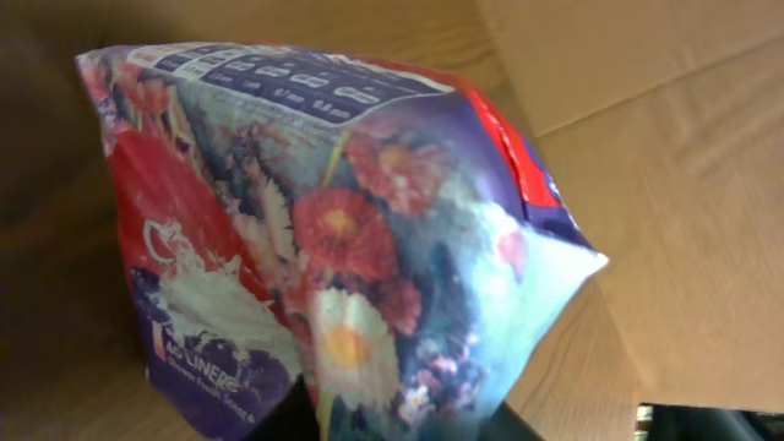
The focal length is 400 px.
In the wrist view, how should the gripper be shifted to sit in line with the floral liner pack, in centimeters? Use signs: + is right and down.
[-0.4, -3.9]
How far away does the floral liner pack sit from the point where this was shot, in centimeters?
6.5
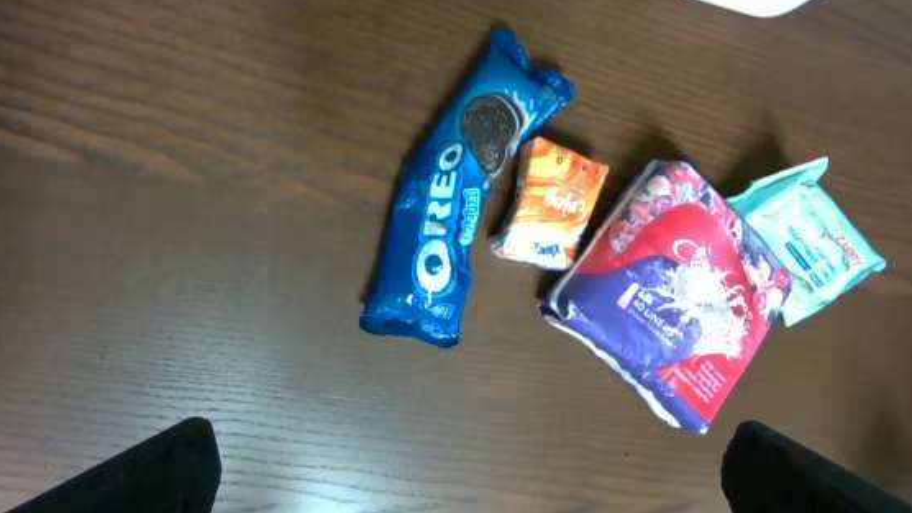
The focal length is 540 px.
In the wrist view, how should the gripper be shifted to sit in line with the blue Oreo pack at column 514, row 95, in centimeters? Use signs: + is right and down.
[2.6, -2.3]
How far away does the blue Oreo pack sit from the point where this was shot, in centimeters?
30.6
